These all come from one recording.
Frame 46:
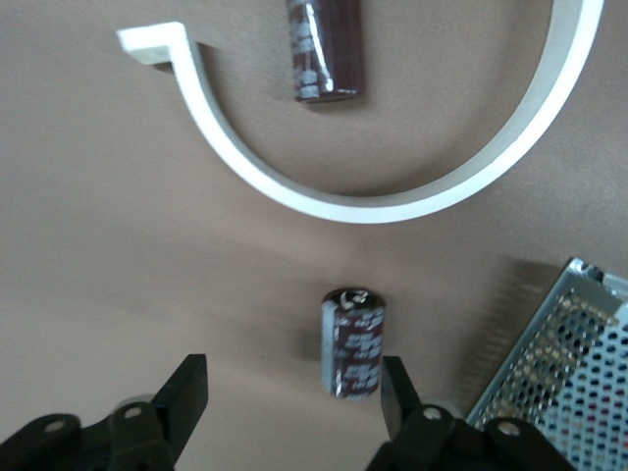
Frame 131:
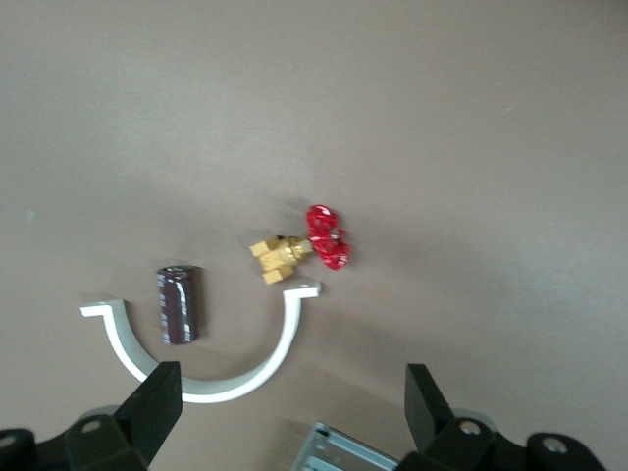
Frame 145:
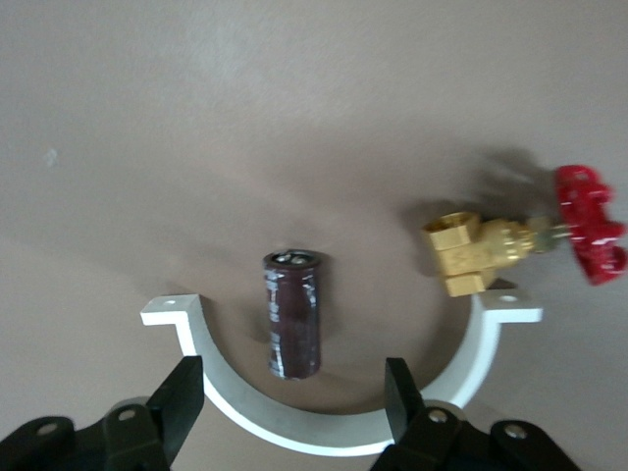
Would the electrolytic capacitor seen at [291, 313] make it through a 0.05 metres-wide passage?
Yes

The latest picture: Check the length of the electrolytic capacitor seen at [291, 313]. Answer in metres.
Approximately 0.066 metres

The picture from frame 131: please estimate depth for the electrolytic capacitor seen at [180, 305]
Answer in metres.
Approximately 0.306 metres

